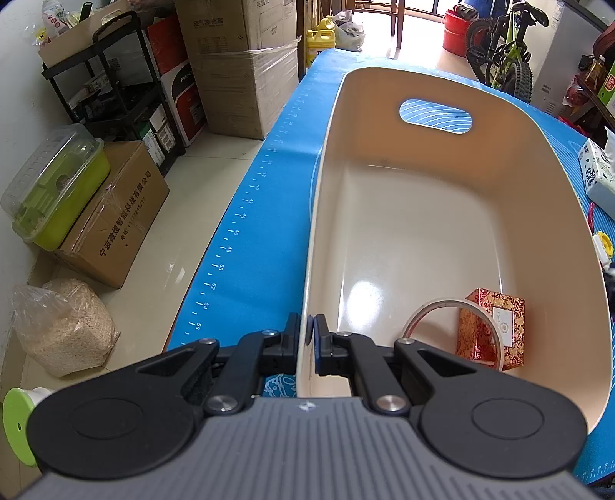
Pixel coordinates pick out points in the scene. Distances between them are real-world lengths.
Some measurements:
1. How far would I have to move to get from the point at 340,25 to the point at 500,76 in a straight line?
About 1.073 m, straight-line.
2. Could you estimate how far the point at 340,25 is from the camera?
Estimated at 1.260 m.
3. Please report the distance between the lens and the point at 356,253.
About 0.256 m from the camera.
4. What's the depth of the point at 500,76 in this frame?
0.617 m from the camera.
5. What depth does the camera see the point at 419,164 at?
Roughly 0.297 m.
6. Length of the straight line joining the point at 361,60 and the point at 419,164?
~0.311 m
7. Tell me how far into the scene the point at 510,348 sits, measured from the camera.
0.172 m.
